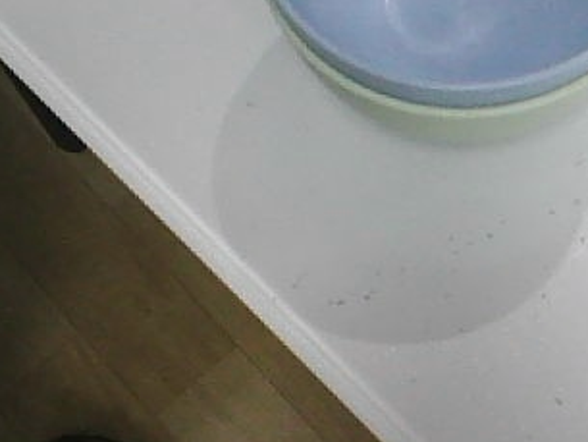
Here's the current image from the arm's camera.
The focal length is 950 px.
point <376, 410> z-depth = 310mm
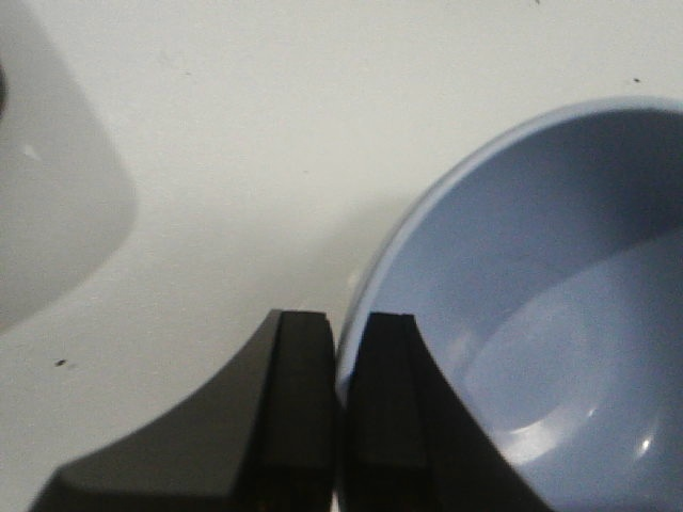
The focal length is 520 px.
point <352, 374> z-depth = 96mm
